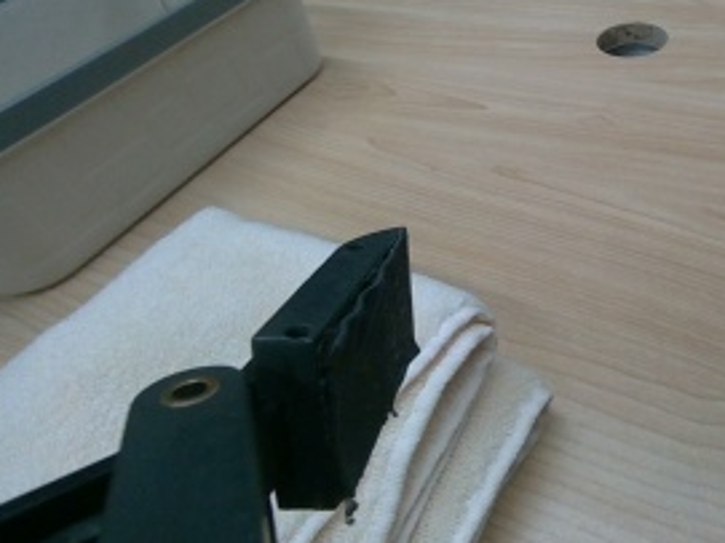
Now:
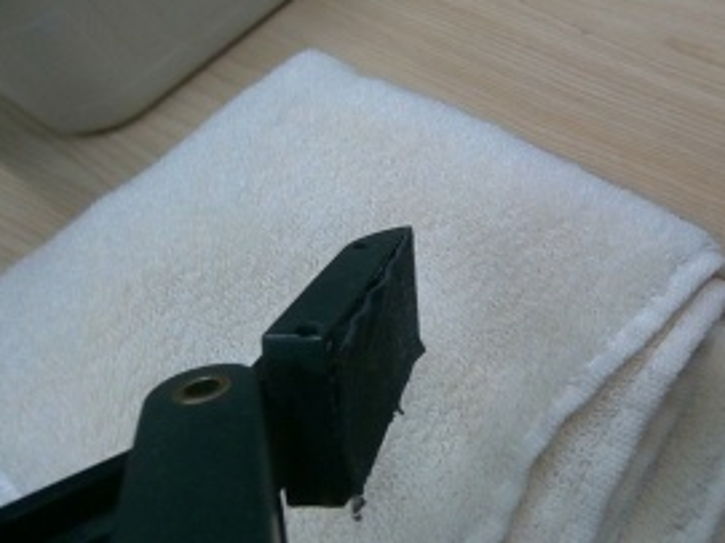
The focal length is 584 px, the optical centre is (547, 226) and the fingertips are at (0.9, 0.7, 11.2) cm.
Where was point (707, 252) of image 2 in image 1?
[468, 307]
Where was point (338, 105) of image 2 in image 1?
[225, 244]
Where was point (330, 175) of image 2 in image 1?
[219, 291]
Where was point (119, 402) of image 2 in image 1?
[58, 463]
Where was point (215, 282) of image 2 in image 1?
[132, 374]
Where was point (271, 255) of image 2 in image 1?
[175, 350]
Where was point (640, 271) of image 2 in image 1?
[424, 322]
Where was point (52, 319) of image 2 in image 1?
[7, 416]
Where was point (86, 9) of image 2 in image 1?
[33, 196]
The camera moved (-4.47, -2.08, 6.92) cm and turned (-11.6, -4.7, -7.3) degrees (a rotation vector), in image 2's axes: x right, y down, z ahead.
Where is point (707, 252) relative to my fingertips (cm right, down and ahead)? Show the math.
In image 1: (468, 307)
Lens distortion: small
Corrected for the turn = (468, 307) rotated by (11.6, 4.7, 7.3) degrees = (515, 181)
Parallax in x = 515 - 707 = -192 px
Pixels from centre = 515 - 547 = -32 px
Depth = (focal length * move right - pixels from centre * move ahead) / parallax = (584 * (-4.47) - (-32) * 6.92) / (-192) = (-2610.48 - (-221.44)) / (-192) = -2389.04 / (-192) = 12.4 cm
Right of the camera = (x - centre x) * depth / focal length = (707 - 547) * 12.4 / 584 = 3.4 cm
Down from the camera = (y - centre y) * depth / focal length = (252 - 226) * 12.4 / 584 = 0.6 cm
Offset = (right, down, depth) - fingertips = (3.4, 0.6, 12.4) - (0.9, 0.7, 11.2) = (2.5, -0.1, 1.2) cm
Is that point where the fingertips would close? maybe
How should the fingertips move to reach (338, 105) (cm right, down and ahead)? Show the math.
In image 1: (225, 244)
Lens distortion: small
Corrected for the turn = (225, 244) rotated by (11.6, 4.7, 7.3) degrees = (287, 89)
Parallax in x = 287 - 338 = -51 px
Pixels from centre = 287 - 547 = -260 px
Depth = (focal length * move right - pixels from centre * move ahead) / parallax = (584 * (-4.47) - (-260) * 6.92) / (-51) = (-2610.48 - (-1799.2)) / (-51) = -811.28 / (-51) = 15.9 cm
Right of the camera = (x - centre x) * depth / focal length = (338 - 547) * 15.9 / 584 = -5.7 cm
Down from the camera = (y - centre y) * depth / focal length = (105 - 226) * 15.9 / 584 = -3.3 cm
Offset = (right, down, depth) - fingertips = (-5.7, -3.3, 15.9) - (0.9, 0.7, 11.2) = (-6.6, -4.0, 4.7) cm
Is that point where the fingertips would close? no
